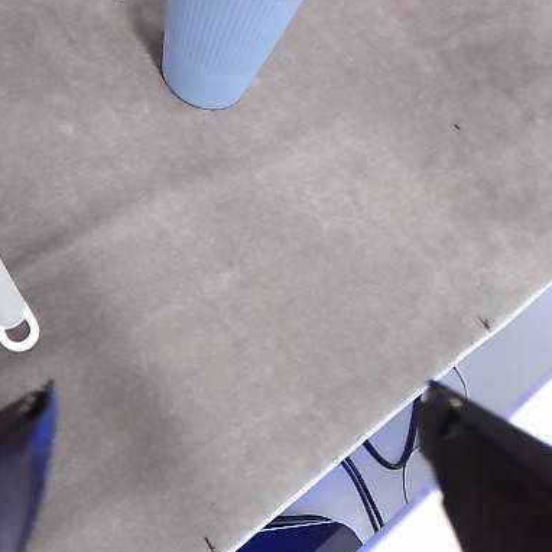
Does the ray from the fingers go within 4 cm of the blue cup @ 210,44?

No

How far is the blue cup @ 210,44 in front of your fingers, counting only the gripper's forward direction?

Around 26.5 cm

